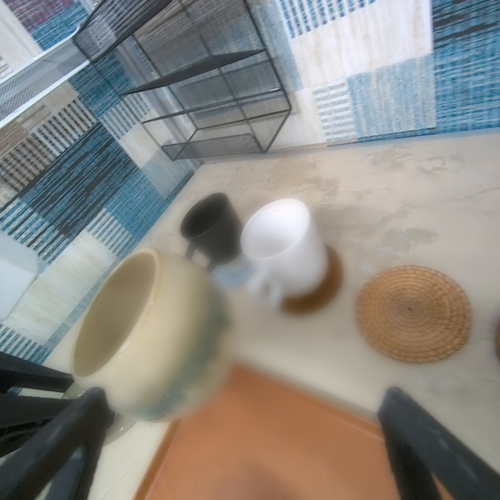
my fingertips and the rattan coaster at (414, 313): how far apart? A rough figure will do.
Approx. 27cm
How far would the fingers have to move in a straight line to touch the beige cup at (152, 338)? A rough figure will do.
Approx. 7cm
